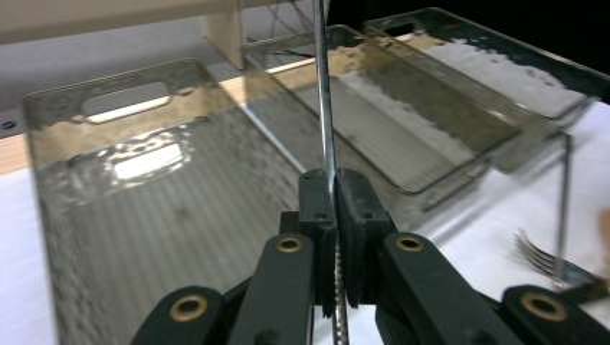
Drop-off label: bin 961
I want to know how far the bin floor at (144,216) is from the surface at (197,32). Answer in a sentence.
The distance from the bin floor at (144,216) to the surface at (197,32) is 2176mm.
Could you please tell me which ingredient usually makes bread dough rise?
Yeast
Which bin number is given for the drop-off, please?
Bin 961
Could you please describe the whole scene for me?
A black gripper holds a thin, shiny metal item upright in the middle of the view. Behind it are several see-through, greyish-brown trays on a white surface. A fork lies off to the right, and the background is partly dark.
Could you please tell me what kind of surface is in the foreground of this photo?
It is a white tabletop or a white covering on a table.
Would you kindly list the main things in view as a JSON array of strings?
["black gripper", "thin metal item held in the gripper", "see-through trays", "fork", "white surface"]
Report the depth value at the surface at (197,32). Answer in a sentence.
Looking through the camera, the surface at (197,32) is about 2116mm away.
Who's farther from the camera here, the surface at (177,99) or the bin floor at (144,216)? Answer in a sentence.
Of the pair the surface at (177,99) and the bin floor at (144,216), the one farther out is the surface at (177,99).
Depth to the surface at (386,170), please. Answer in a sentence.
The surface at (386,170) appears at a camera distance of 334mm.
